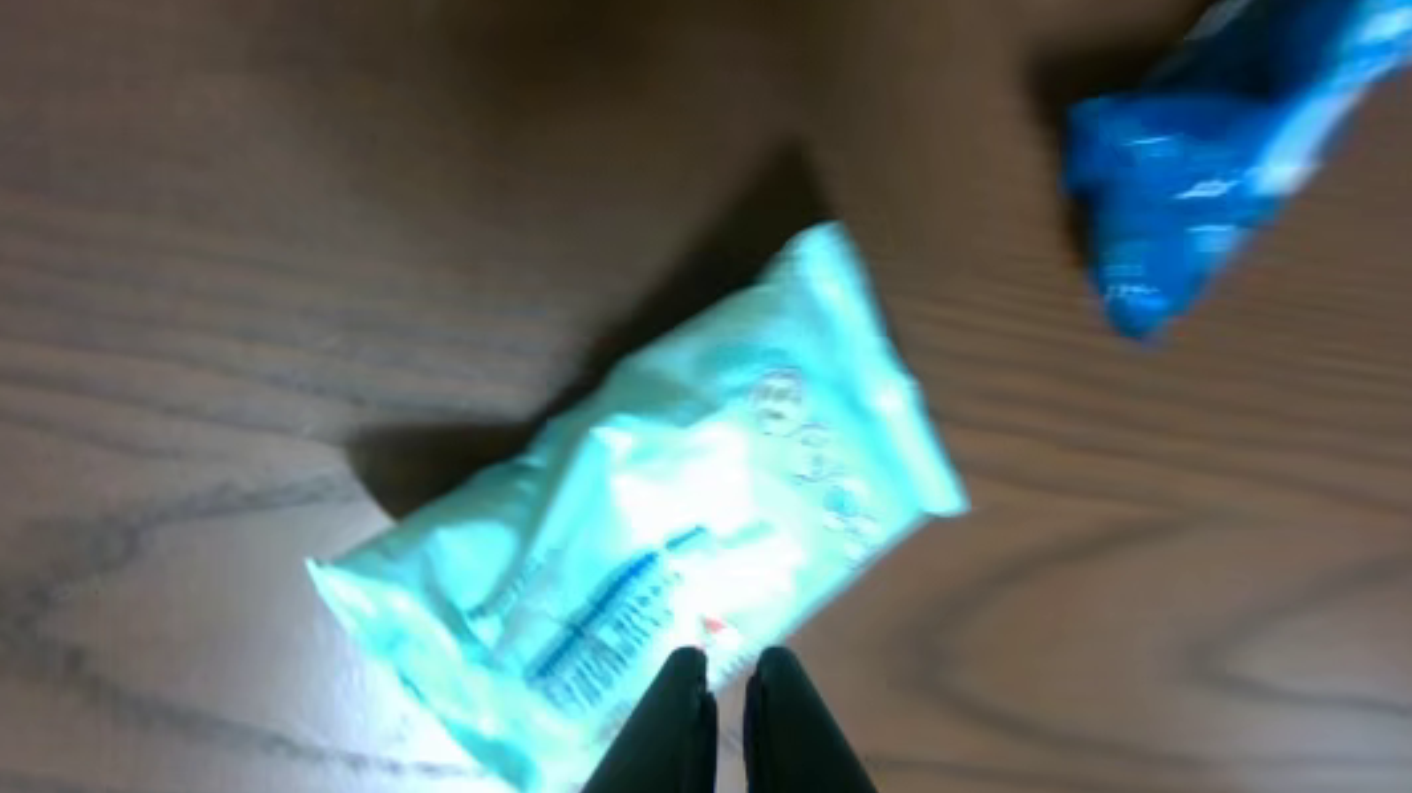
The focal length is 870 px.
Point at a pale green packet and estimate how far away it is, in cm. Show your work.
Position in the image: (707, 497)
Edges: (414, 693), (900, 365)
Apparent span = sqrt((900 - 414)^2 + (693 - 365)^2) = 586 px
True span ≈ 12.0 cm
Distance from the camera = focal length * true span / apparent span = 870 * 12.0 / 586 = 17.8 cm
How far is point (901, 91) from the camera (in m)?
0.202
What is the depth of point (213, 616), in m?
0.186
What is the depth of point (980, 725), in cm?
24.6
